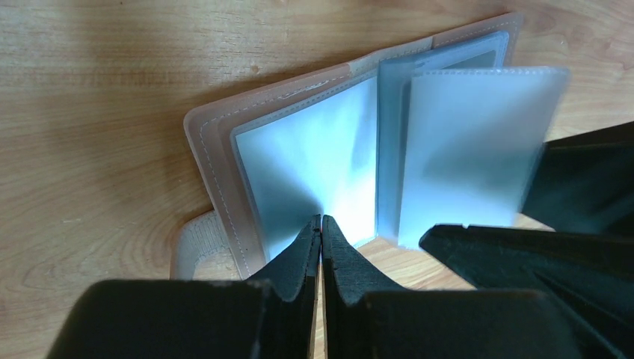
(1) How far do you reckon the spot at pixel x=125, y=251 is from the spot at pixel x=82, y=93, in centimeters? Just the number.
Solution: 5.6
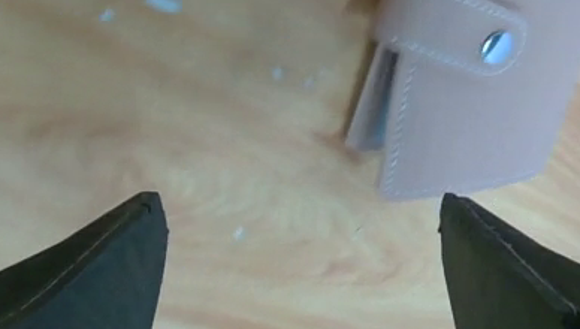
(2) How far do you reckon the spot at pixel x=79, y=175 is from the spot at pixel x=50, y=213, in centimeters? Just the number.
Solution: 1.3
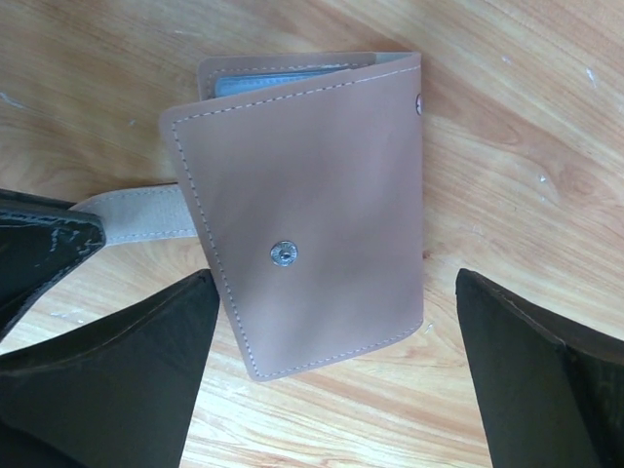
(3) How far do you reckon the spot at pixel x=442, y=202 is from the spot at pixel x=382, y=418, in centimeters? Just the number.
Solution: 12.2
